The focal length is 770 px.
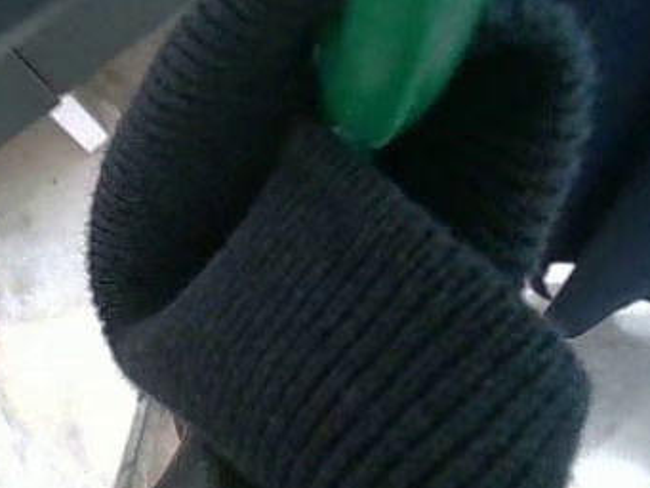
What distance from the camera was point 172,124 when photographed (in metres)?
0.07

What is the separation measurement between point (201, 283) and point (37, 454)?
82.0cm

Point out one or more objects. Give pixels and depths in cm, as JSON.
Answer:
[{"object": "ribbed black collar", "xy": [363, 359], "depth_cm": 5.5}]

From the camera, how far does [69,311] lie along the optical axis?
32.84 inches

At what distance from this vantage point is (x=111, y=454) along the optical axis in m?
0.78

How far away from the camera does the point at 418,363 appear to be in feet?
0.18

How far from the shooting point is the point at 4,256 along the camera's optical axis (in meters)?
0.87

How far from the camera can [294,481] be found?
0.06m

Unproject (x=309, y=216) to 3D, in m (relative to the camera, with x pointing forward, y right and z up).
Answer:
(0.061, -0.001, 0.002)

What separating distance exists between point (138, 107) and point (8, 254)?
87.8 centimetres

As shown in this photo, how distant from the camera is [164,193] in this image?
0.07m

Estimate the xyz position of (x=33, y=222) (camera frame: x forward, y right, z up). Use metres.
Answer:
(0.876, -0.343, 0.025)

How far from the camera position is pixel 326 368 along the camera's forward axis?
2.19 inches

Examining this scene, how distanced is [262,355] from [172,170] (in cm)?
2.0
